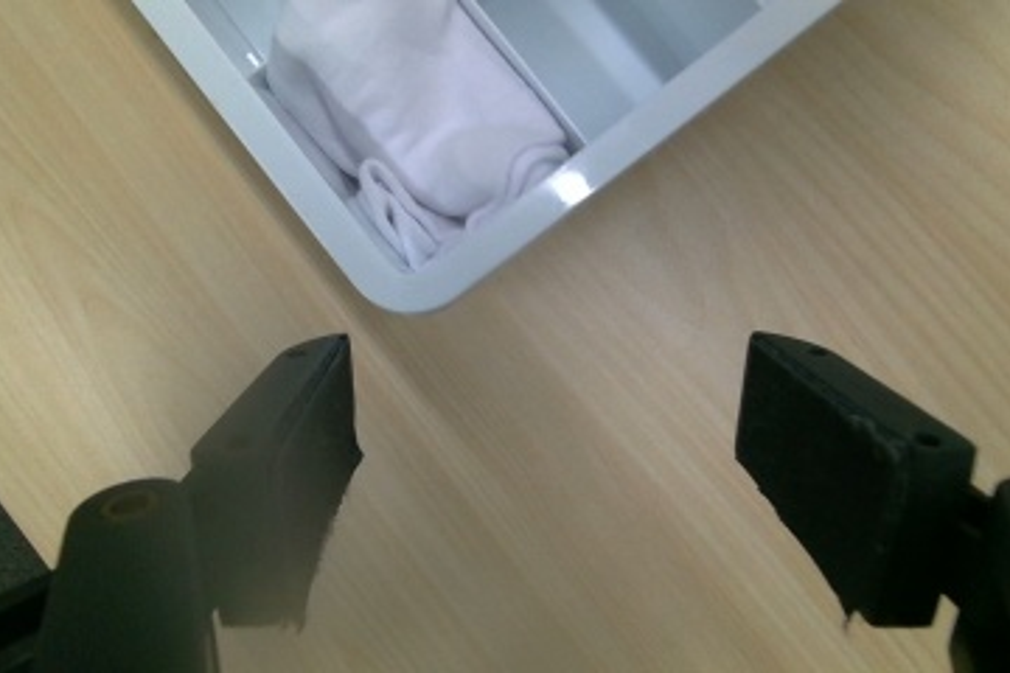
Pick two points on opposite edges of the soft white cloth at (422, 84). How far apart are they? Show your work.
True size ≈ 5.3 cm
Edges: (332, 155), (484, 37)
Size in the image = √((484 - 332)² + (155 - 37)²) = 192 px
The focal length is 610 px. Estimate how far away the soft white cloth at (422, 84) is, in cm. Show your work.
Distance from the camera = focal length × true size / size in the image = 610 × 5.3 / 192 = 16.8 cm
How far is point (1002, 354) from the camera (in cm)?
21.3
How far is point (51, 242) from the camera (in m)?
0.218
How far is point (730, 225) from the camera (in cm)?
21.4
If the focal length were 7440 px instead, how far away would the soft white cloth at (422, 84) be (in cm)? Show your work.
Distance from the camera = focal length × true size / size in the image = 7440 × 5.3 / 192 = 205.4 cm
